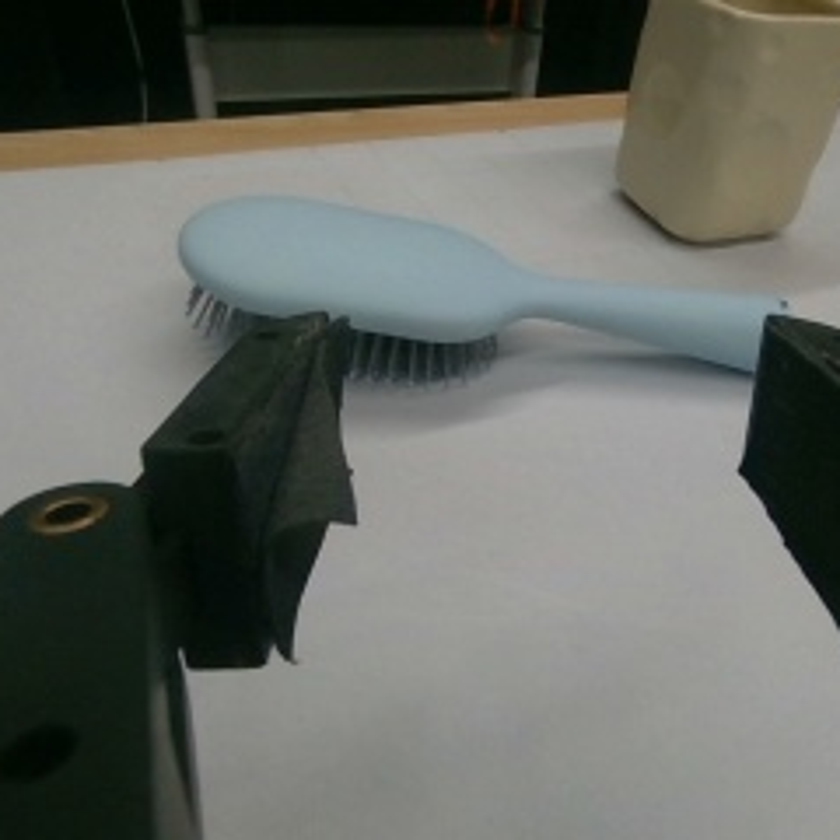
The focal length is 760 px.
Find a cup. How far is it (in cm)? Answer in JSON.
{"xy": [747, 61], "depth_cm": 32.0}
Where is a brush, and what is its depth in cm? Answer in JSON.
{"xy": [281, 253], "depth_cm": 25.2}
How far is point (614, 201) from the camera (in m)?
0.416
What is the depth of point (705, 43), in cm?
32.6
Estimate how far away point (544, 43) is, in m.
1.702
